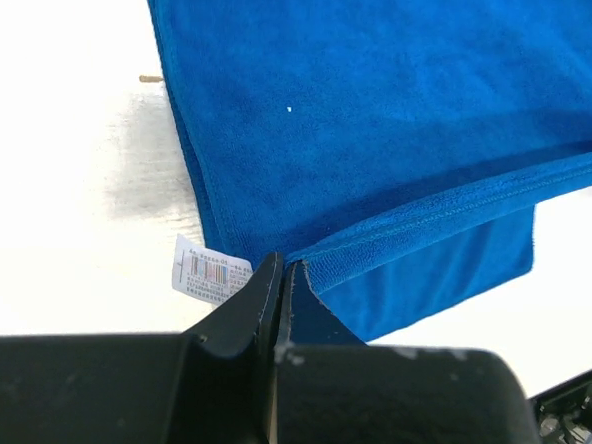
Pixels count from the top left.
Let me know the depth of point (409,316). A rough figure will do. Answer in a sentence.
The distance from the camera to point (409,316) is 13 in.
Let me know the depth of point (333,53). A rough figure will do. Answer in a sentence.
The distance from the camera to point (333,53) is 9 in.
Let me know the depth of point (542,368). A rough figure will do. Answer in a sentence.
The distance from the camera to point (542,368) is 18 in.
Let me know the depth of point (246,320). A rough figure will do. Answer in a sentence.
The distance from the camera to point (246,320) is 3 in.
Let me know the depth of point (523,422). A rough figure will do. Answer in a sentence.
The distance from the camera to point (523,422) is 1 in.
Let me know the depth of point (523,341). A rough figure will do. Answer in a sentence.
The distance from the camera to point (523,341) is 16 in.
